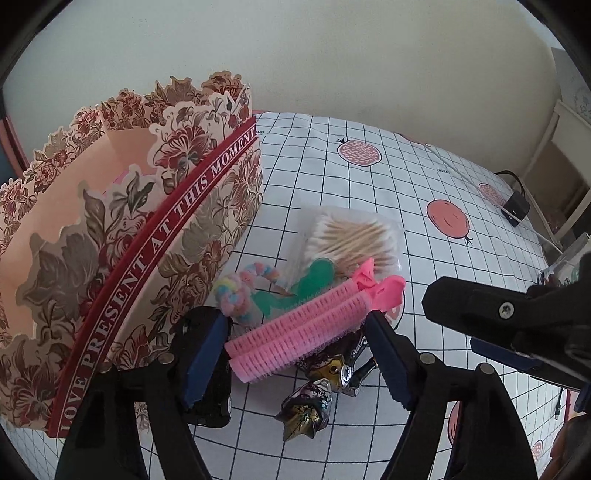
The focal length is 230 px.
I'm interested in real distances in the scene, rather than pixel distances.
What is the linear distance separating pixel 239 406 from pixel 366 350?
9.5 cm

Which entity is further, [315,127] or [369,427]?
[315,127]

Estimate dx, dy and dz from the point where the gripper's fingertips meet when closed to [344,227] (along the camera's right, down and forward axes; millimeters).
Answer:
(38, -55, 39)

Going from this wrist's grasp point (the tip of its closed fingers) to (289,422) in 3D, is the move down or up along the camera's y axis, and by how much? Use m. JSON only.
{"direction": "down", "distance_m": 0.052}

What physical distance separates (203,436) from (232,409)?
0.03 metres

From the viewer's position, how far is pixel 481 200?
0.856 ft

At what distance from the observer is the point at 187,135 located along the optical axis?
90 mm

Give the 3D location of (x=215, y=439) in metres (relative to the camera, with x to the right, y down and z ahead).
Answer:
(-0.051, 0.121, 0.104)

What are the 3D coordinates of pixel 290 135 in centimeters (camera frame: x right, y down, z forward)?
(-0.5, -17.2, 29.7)

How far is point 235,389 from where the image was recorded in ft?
0.41

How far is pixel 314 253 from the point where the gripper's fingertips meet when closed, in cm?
4.4

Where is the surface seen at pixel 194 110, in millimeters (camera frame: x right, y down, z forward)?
(-49, -71, 88)

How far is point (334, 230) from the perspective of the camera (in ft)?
0.55

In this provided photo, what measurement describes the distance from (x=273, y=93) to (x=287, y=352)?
17.96 inches

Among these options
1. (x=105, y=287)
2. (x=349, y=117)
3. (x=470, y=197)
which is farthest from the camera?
(x=349, y=117)

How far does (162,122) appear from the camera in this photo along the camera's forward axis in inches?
2.93

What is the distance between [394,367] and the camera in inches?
2.83

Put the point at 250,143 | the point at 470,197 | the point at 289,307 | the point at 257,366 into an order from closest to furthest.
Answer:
the point at 257,366
the point at 289,307
the point at 250,143
the point at 470,197

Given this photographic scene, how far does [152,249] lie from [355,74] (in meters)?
0.43

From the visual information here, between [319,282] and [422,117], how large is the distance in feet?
1.43

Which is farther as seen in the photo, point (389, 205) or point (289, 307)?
point (389, 205)

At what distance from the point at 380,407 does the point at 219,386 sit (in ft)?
0.35

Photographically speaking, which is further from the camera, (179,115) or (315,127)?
(315,127)

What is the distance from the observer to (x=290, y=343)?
0.342 feet

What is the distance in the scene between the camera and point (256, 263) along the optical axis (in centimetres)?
14.6

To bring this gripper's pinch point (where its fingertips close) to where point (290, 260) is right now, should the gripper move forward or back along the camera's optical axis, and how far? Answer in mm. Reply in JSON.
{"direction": "forward", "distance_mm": 52}

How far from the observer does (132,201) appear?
0.07 m
